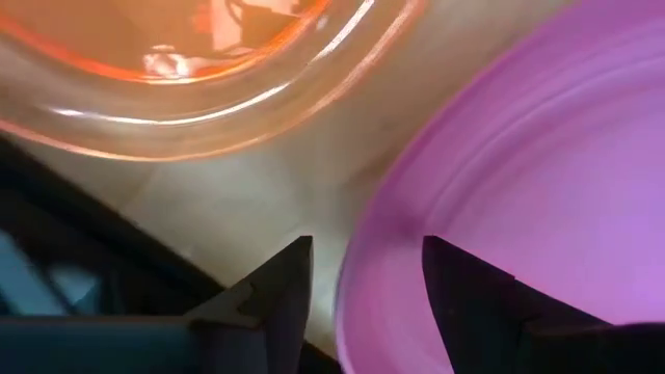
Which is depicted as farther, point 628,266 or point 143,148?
point 628,266

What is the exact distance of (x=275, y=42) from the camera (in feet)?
0.29

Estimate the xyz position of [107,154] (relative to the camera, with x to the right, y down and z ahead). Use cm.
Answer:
(-7.1, -1.1, 10.4)

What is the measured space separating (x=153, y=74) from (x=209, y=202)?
42 mm

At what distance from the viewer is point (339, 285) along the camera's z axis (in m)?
0.13

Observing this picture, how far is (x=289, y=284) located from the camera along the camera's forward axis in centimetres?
7.1

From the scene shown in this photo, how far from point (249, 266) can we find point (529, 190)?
0.340ft

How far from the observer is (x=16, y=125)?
9.5 centimetres

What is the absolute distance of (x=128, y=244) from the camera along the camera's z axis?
11.2 cm

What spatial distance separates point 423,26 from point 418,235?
68 millimetres

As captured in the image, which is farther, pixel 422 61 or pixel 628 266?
pixel 628 266

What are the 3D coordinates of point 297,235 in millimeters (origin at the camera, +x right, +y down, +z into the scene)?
(-14, 16, 122)

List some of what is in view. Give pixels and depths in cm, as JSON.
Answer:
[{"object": "orange plate", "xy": [188, 62], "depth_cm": 9.1}]

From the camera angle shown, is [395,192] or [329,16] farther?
[395,192]

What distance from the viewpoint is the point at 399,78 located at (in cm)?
9.7

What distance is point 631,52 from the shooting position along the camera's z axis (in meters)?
0.09

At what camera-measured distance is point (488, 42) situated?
93 mm

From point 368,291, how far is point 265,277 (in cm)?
6.6
